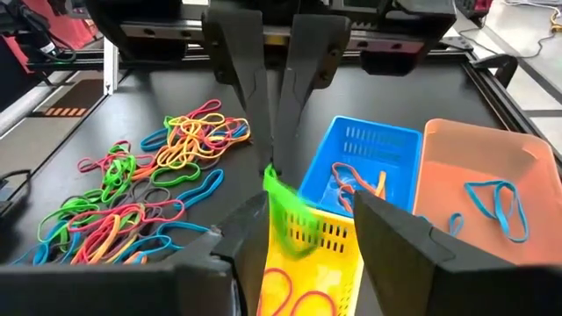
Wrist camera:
| the blue basket at x=356, y=171 ↔ the tan-orange basket at x=479, y=188 distance (mm) | 152 |
| the tan-orange basket at x=479, y=188 depth from viewpoint (mm) | 355 |
| distance the surface at x=378, y=212 to the surface at x=441, y=92 (mm) | 522 |
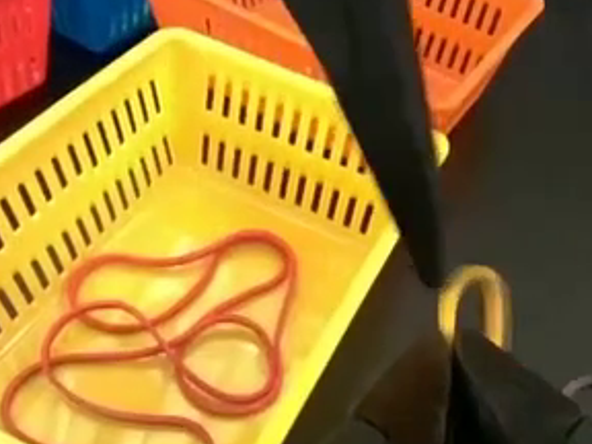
| the yellow perforated plastic basket at x=75, y=262 ↔ the surface at x=525, y=303 distance (mm) | 166 |
| the yellow perforated plastic basket at x=75, y=262 depth from viewpoint (mm) | 240 |
| distance the surface at x=52, y=159 to the surface at x=362, y=21 (mm) | 152 |
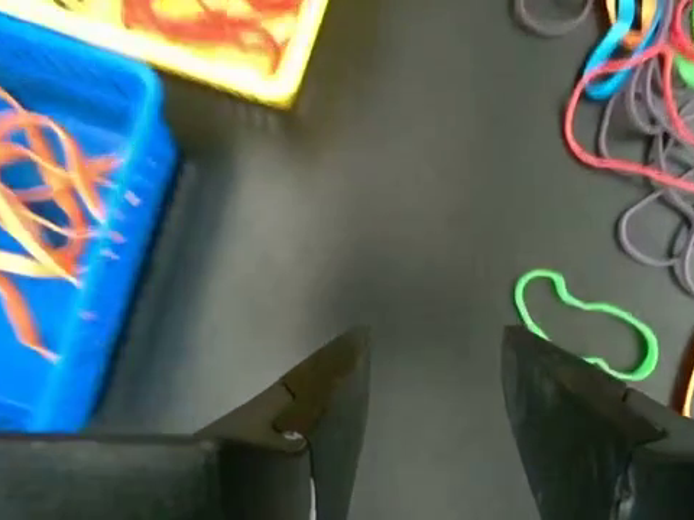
| the surface at x=477, y=442 ↔ the blue basket at x=45, y=247 distance (mm) | 193 |
| the surface at x=658, y=461 depth from viewpoint (mm) | 52 |
| distance the surface at x=597, y=286 to the surface at x=359, y=249 (mm) | 110 |
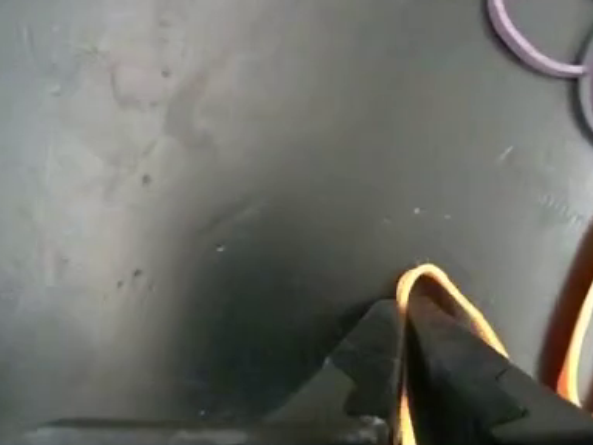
| the surface at x=363, y=132 ↔ the surface at x=166, y=242 distance (mm) | 47 |
| the surface at x=565, y=22 depth from viewpoint (mm) | 117 |
| distance the surface at x=582, y=152 to the surface at x=565, y=22 (mm) | 32 |
